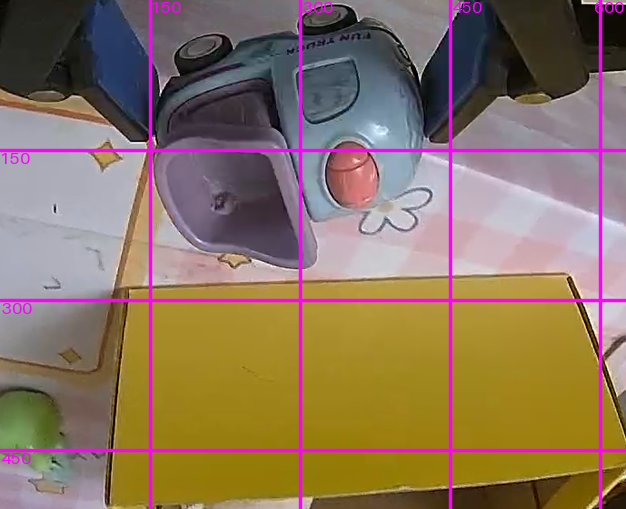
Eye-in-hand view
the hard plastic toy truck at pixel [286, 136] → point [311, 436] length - 19.9 centimeters
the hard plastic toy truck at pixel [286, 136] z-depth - 11.4 centimeters
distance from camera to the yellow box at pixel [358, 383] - 30.7 centimeters
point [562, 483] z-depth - 35.2 centimeters
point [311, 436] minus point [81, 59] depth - 19.3 centimeters
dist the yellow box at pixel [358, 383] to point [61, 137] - 17.1 centimeters
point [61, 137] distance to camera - 27.0 centimeters
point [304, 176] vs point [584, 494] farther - Point [584, 494]
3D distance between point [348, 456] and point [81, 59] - 22.5 centimeters
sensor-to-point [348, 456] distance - 28.1 centimeters
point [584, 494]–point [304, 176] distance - 28.9 centimeters
